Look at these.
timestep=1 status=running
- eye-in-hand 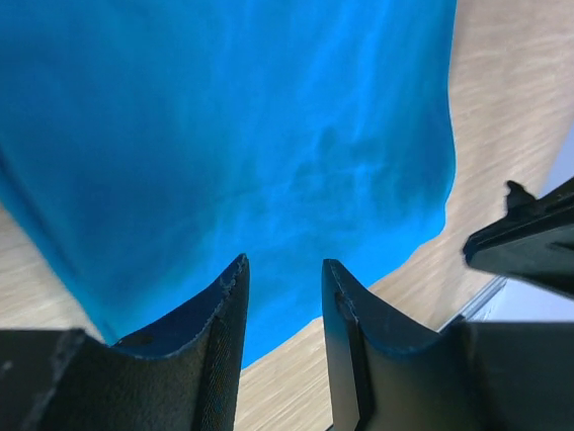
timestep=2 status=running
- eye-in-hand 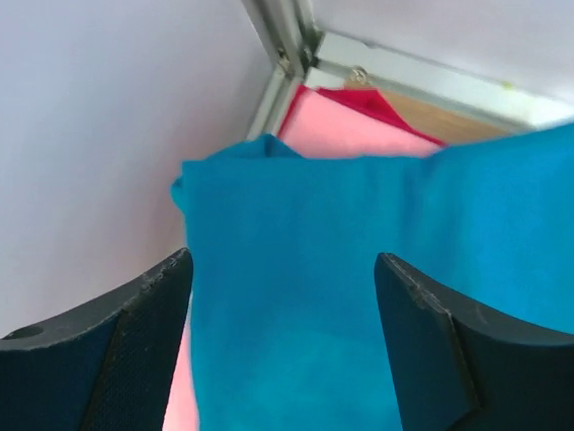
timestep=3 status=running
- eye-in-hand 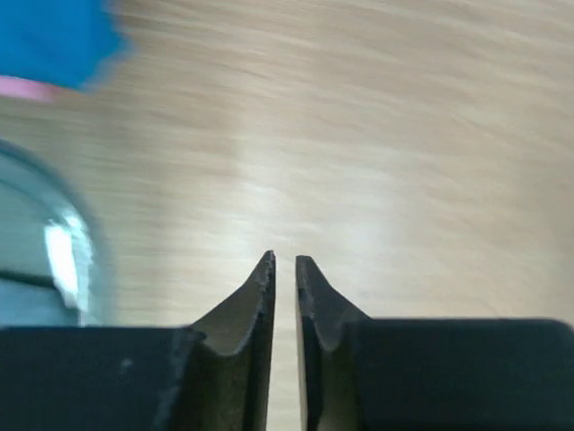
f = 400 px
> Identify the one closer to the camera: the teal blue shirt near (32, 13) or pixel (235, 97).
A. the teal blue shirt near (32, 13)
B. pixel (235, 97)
A
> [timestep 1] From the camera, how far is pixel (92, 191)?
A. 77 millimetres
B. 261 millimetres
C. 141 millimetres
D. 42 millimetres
C
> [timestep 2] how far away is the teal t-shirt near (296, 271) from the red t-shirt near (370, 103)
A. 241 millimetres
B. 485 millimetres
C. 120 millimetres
C
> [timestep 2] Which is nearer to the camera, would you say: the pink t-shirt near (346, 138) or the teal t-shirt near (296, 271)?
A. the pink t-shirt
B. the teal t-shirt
B
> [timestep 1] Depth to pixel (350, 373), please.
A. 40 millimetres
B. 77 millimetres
B
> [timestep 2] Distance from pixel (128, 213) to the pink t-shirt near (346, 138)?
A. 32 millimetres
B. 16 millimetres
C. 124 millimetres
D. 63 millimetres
C
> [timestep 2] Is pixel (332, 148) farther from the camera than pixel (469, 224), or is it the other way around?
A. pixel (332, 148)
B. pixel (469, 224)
A
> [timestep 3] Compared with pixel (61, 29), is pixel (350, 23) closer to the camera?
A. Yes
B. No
B
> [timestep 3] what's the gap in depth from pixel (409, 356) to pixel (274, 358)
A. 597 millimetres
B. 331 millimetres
B
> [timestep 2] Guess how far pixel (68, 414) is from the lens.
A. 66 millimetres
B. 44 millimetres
A
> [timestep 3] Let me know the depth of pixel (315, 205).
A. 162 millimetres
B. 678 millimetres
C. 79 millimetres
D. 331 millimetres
D
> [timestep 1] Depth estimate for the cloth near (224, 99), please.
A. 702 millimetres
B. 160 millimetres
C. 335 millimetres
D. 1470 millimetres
B
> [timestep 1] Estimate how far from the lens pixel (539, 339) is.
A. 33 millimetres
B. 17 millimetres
A
